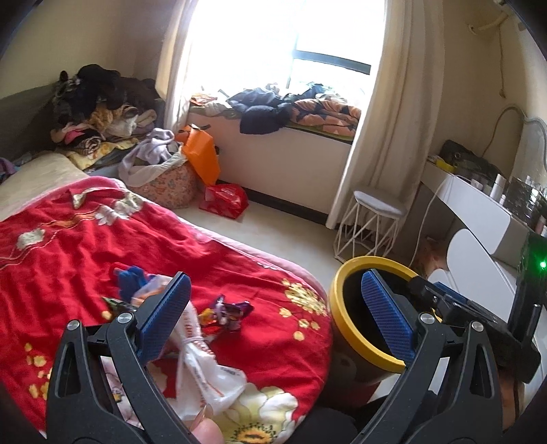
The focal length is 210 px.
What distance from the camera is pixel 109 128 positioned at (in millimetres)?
1124

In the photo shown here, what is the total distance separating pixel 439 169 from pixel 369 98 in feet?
1.818

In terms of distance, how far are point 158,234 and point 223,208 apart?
114.9cm

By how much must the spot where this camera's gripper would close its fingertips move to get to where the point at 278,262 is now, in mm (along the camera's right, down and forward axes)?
(10, 55, 283)

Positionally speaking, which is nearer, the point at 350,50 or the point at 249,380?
the point at 249,380

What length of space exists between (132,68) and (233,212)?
2.198m

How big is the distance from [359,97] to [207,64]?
4.964ft

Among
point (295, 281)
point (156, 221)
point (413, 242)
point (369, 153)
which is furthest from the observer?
point (413, 242)

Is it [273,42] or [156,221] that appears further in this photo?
[273,42]

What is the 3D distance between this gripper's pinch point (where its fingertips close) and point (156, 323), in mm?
78

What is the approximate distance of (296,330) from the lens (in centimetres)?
26.6

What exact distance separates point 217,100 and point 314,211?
1.256 meters

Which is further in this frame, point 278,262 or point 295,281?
point 278,262

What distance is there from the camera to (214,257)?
0.359 meters

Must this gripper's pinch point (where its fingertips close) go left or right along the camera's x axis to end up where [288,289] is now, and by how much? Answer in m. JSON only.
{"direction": "right", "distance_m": 0.025}

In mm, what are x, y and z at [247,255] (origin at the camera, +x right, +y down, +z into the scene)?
(-50, 75, 407)

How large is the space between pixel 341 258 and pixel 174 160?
1261mm

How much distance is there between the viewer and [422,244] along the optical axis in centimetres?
108.3

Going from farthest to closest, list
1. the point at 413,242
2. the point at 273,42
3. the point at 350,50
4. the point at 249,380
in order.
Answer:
1. the point at 273,42
2. the point at 350,50
3. the point at 413,242
4. the point at 249,380

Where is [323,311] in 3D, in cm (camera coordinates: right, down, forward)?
(8.6, 16.2, 33.1)

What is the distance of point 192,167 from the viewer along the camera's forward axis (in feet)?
4.602

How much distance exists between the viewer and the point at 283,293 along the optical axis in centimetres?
32.9

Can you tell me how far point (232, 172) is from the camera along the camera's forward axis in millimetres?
1697

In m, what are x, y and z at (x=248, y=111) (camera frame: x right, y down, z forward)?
(-0.183, -0.781, 1.408)

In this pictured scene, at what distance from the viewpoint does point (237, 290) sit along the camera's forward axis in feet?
1.062

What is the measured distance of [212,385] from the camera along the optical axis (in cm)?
14.5

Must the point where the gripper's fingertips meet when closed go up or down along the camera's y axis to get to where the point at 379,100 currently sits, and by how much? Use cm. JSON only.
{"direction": "up", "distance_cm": 70.8}
